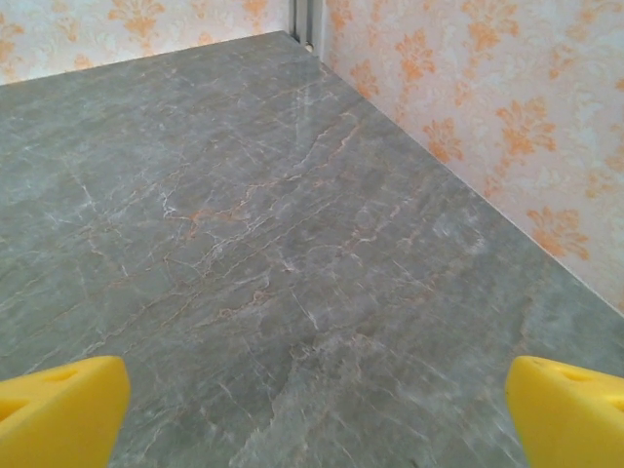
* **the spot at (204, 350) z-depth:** 8.4 in
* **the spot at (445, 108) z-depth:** 14.8 in
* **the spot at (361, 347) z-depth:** 8.6 in
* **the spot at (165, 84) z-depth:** 15.5 in
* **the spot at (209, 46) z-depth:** 17.9 in
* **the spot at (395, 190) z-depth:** 12.0 in
